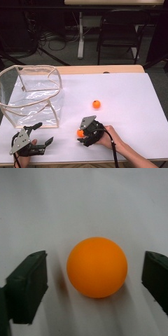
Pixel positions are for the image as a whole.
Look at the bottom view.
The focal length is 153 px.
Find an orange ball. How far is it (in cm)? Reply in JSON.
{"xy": [96, 266], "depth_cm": 8.6}
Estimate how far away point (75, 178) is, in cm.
15.2
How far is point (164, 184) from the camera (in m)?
0.16
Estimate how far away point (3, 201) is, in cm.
13.5
